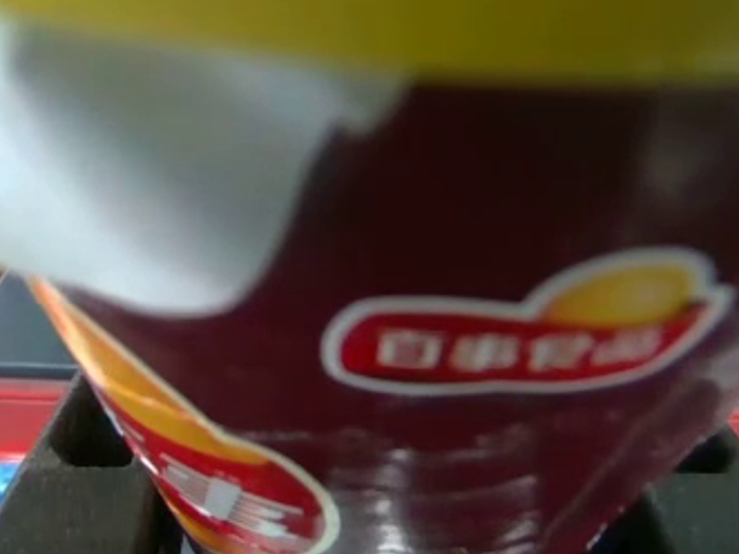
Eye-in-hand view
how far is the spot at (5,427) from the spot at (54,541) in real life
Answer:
About 27.5 cm.
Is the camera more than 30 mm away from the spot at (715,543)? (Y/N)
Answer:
Y.
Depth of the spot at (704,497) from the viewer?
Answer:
About 8.3 cm.
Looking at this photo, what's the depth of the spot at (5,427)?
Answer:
About 31.3 cm.
